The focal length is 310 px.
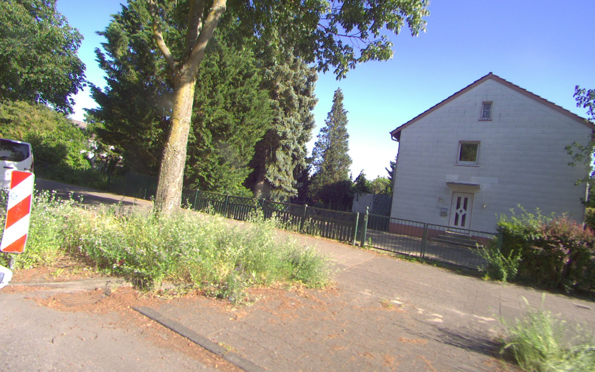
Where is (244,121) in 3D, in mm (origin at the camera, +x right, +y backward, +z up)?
(-2456, -13703, 3119)

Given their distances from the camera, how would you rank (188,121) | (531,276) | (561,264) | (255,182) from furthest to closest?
(255,182)
(531,276)
(561,264)
(188,121)

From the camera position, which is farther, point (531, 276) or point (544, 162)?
point (544, 162)

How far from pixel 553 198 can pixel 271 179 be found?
14.8 meters

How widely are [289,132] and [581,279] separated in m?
15.3

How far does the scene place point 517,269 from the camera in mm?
7190

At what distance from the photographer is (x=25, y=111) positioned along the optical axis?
2986 cm

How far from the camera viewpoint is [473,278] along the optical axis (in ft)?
23.7

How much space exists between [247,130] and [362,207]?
1680 cm

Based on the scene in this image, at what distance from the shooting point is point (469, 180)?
1606 centimetres

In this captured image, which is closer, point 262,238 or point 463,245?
point 262,238

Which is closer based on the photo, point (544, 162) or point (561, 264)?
point (561, 264)

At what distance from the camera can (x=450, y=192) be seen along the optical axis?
54.1ft

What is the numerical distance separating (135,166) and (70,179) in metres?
6.64

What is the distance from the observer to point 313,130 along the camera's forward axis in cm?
2167

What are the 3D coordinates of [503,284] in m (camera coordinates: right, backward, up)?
(4.65, -6.96, -1.97)

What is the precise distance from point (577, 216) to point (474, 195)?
13.5ft

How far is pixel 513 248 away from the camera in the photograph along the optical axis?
7.87 metres

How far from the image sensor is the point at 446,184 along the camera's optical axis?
16369mm

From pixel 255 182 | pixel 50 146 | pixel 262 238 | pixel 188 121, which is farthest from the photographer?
pixel 50 146

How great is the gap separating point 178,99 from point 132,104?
35.4 feet

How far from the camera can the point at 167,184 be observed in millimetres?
5587

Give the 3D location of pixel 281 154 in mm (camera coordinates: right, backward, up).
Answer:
(-1110, -19785, 2478)
